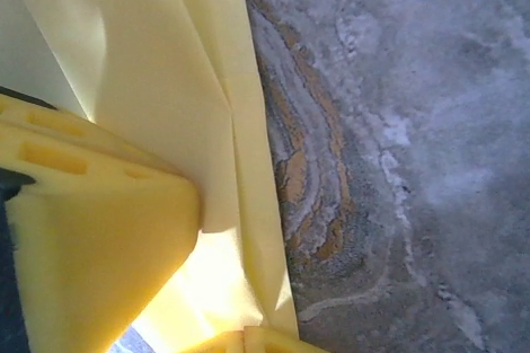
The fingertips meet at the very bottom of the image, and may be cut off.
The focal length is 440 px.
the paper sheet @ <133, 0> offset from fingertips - 0.9 inches left, 2.7 inches up, 0.9 inches forward.
